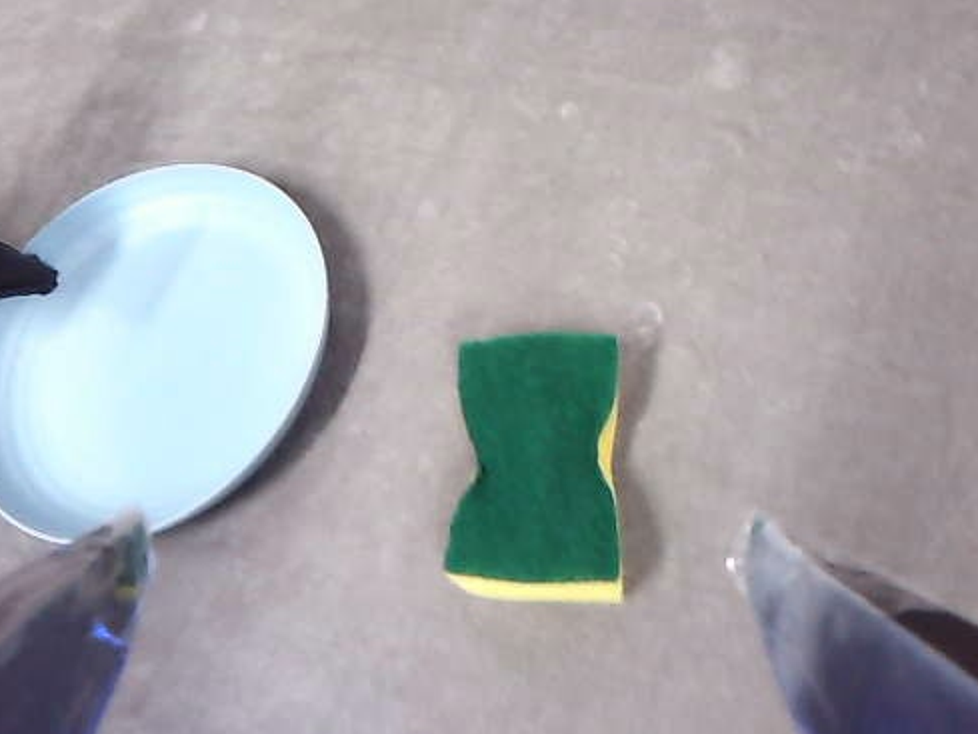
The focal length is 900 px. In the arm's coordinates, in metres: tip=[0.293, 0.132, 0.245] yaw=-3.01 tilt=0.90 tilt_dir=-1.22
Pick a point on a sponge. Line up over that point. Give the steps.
Sponge: at (535, 527)
Where the gripper would land: (606, 732)
Error right in the picture ≈ -0.017 m
Error up in the picture ≈ 0.067 m
Picture right, in the arm's axes = (cos(yaw), sin(yaw)) = (cos(-3.01), sin(-3.01)) = (-0.991, -0.131)
Picture up, in the arm's axes = (-sin(yaw), cos(yaw)) = (0.131, -0.991)
Move = error right * picture right + error up * picture up = -0.017 * (-0.991, -0.131) + 0.067 * (0.131, -0.991) = (0.026, -0.064) m
Goal = tip + move = (0.293, 0.132) + (0.026, -0.064) = (0.319, 0.068) m
Length of the move = sqrt(0.026^2 + (-0.064)^2) = 0.069 m
Lined up already (within 0.02 m)? 0.069 >= 0.02, so no
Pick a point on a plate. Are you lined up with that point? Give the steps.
Plate: at (139, 387)
Where the gripper would land: (606, 732)
Error right in the picture ≈ -0.218 m
Error up in the picture ≈ 0.163 m
Picture right, in the arm's axes = (cos(yaw), sin(yaw)) = (cos(-3.01), sin(-3.01)) = (-0.991, -0.131)
Picture up, in the arm's axes = (-sin(yaw), cos(yaw)) = (0.131, -0.991)
Move = error right * picture right + error up * picture up = -0.218 * (-0.991, -0.131) + 0.163 * (0.131, -0.991) = (0.237, -0.133) m
Goal = tip + move = (0.293, 0.132) + (0.237, -0.133) = (0.530, -0.001) m
Length of the move = sqrt(0.237^2 + (-0.133)^2) = 0.272 m
Lined up (within 0.02 m)? 0.272 >= 0.02, so no
